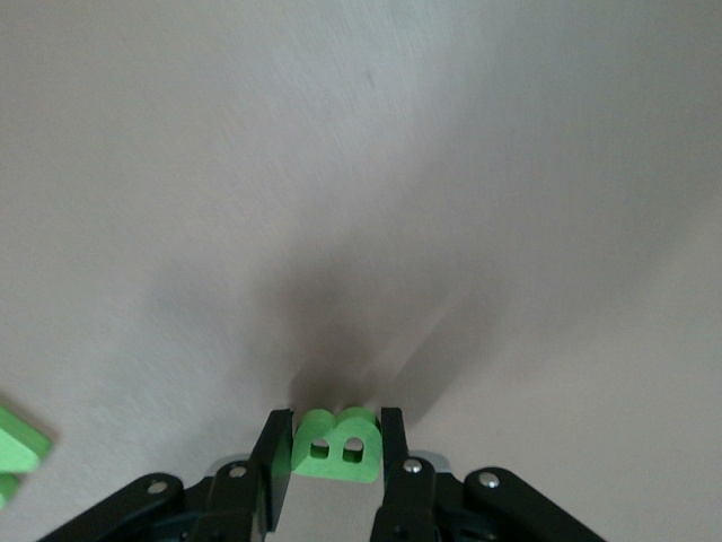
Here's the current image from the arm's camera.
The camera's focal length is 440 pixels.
Input: From the camera, how far is pixel (246, 436), in m?
Output: ~0.166 meters
Input: Quick one: depth of pixel (517, 24), in m?
Output: ~0.146 meters
Input: Camera-to-pixel (344, 102) range, in m?
Output: ~0.147 meters
